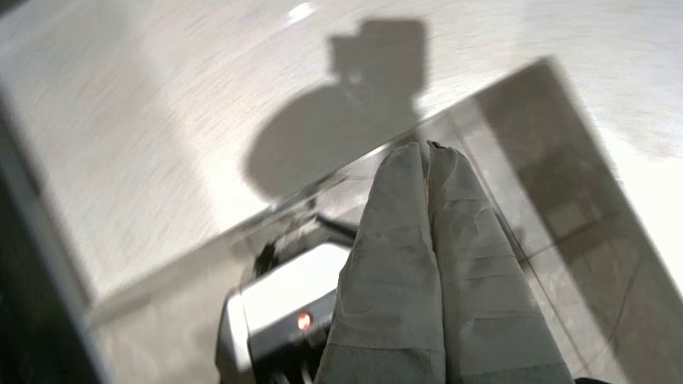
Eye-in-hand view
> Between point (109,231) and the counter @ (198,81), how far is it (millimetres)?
Approximately 137 mm
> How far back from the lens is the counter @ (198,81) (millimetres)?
Approximately 370 mm
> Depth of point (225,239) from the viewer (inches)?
Approximately 14.9 in
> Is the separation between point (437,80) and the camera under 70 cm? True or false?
True
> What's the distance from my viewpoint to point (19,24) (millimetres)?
Approximately 383 mm
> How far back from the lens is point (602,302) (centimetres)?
Approximately 34.3 cm
